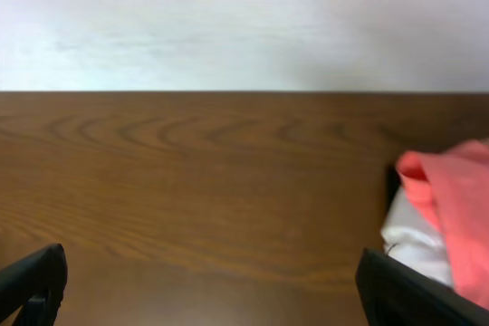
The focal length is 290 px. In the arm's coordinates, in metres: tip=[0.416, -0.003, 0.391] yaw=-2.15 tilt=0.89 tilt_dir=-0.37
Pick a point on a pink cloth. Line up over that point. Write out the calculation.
Pink cloth: pixel (453, 180)
Spot straight below the gripper: (277, 292)
Gap right in the image ≈ 0.199 m
Gap up in the image ≈ 0.106 m
Image right, in the arm's axes = (cos(yaw), sin(yaw)) = (cos(-2.15), sin(-2.15)) = (-0.547, -0.837)
Image up, in the arm's axes = (-sin(yaw), cos(yaw)) = (0.837, -0.547)
Move = gap right · image right + gap up · image up = 0.199 · (-0.547, -0.837) + 0.106 · (0.837, -0.547) = (-0.020, -0.225) m
New position = tip + move = (0.416, -0.003) + (-0.020, -0.225) = (0.396, -0.228) m
Distance to move = √((-0.020)² + (-0.225)²) = 0.226 m
Already lined up (within 0.02 m)? 0.226 ≥ 0.02, so no
